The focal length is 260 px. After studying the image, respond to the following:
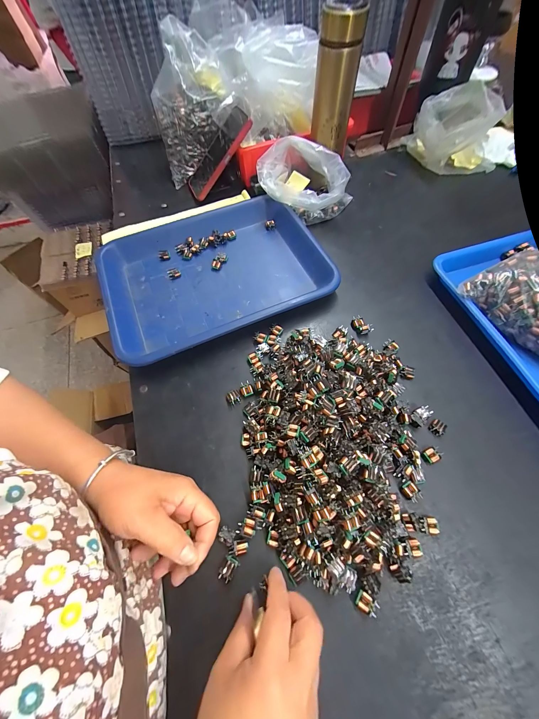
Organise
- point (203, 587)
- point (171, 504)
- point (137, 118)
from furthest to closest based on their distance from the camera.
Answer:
point (137, 118)
point (203, 587)
point (171, 504)

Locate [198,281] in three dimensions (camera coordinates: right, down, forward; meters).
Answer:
(-0.117, -0.129, 0.436)

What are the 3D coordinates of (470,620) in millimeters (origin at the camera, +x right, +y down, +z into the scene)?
(185, 241, 243)

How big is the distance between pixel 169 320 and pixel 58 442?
0.215 m

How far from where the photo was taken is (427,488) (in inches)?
11.56

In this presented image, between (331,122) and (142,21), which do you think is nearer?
(331,122)

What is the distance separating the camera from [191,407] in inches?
13.58

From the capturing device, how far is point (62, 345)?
3.905 ft

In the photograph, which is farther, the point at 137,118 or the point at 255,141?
the point at 137,118

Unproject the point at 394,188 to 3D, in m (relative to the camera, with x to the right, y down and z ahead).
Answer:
(0.255, -0.349, 0.537)

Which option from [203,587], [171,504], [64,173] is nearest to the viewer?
[171,504]

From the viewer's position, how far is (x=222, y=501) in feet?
0.957

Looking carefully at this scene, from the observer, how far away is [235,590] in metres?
0.264

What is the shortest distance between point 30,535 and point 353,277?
0.464 metres

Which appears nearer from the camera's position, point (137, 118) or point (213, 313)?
point (213, 313)

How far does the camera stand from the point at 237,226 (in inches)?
19.11

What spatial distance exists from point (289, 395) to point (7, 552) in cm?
24.7

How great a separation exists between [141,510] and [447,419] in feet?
1.144

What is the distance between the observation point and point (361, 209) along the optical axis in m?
0.511

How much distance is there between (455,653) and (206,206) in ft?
2.239

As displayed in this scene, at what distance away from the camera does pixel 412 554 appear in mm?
261

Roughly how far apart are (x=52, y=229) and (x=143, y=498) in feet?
3.135

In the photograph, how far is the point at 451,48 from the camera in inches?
18.32
